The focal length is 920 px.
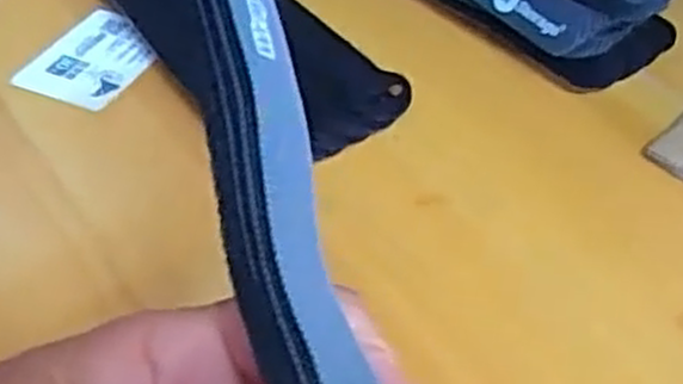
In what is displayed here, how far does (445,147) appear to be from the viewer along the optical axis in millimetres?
367

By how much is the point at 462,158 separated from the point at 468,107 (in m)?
0.03

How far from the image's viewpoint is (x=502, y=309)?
1.031 feet

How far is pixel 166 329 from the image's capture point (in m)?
0.21

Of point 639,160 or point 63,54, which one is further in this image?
point 63,54

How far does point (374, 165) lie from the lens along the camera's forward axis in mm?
363

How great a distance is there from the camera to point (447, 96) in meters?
0.39

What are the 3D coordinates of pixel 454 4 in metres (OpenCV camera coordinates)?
(0.052, -0.087, 0.421)

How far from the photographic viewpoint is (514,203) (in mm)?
342

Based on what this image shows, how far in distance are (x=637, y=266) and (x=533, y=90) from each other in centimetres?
10.3

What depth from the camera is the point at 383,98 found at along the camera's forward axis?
0.38 m

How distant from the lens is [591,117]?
0.37 metres

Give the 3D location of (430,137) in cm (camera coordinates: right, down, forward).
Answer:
(3.6, -2.2, 37.2)

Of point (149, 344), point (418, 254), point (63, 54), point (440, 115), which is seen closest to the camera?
point (149, 344)

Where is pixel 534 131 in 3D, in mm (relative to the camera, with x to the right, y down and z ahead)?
(79, -24, 369)

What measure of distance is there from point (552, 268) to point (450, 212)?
0.147 ft

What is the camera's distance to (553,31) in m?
0.38

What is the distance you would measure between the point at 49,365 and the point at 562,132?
23.1 centimetres

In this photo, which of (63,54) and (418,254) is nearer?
(418,254)

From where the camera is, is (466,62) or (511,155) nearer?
(511,155)

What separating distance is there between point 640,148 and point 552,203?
0.05m

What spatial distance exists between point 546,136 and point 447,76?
58mm

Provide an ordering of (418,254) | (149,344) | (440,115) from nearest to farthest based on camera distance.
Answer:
(149,344) → (418,254) → (440,115)
